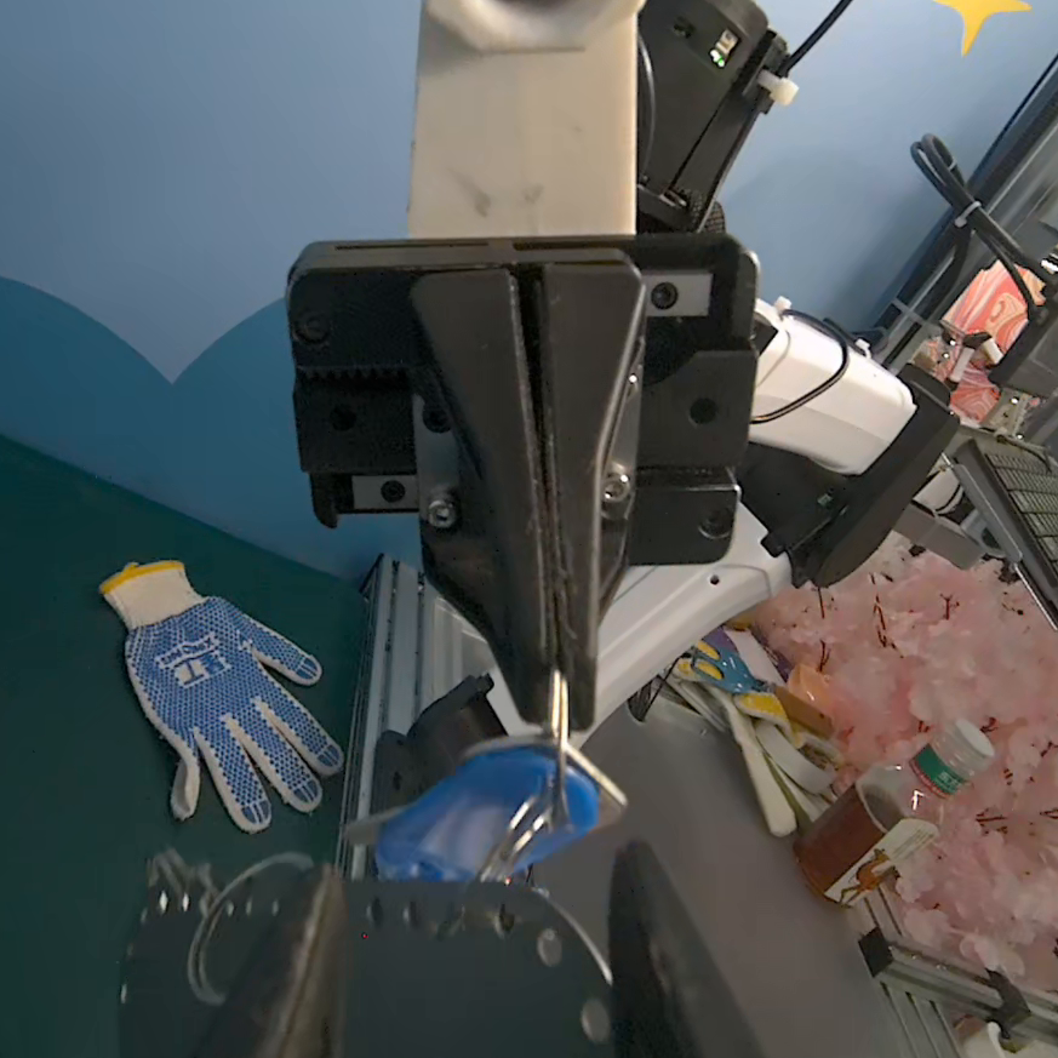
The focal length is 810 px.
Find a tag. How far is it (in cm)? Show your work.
Location: (916, 830)
Opposite edges: (834, 900), (926, 822)
Span in pixels = sqrt((926 - 834)^2 + (900 - 822)^2) = 121 px
Physical span ≈ 10.7 cm
Distance from the camera = focal length * physical span / span in pixels = 810 * 10.7 / 121 = 71.6 cm
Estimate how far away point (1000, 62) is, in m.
0.63
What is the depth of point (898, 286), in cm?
70.5
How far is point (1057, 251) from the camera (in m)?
0.63
